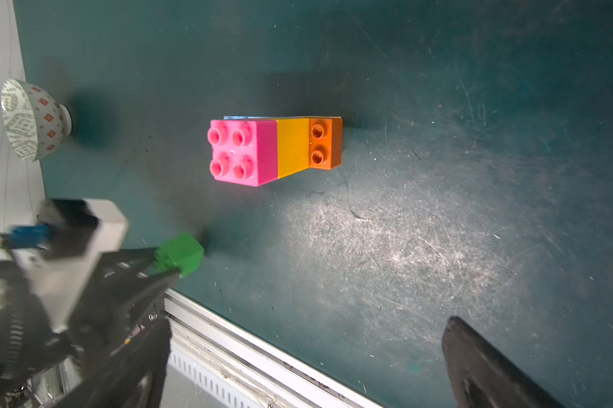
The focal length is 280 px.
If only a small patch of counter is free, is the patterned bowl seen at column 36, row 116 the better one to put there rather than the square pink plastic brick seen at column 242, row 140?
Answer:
no
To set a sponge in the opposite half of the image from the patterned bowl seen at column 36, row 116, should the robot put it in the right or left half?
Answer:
right
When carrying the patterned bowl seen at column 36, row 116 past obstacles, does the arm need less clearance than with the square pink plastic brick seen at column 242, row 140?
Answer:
no
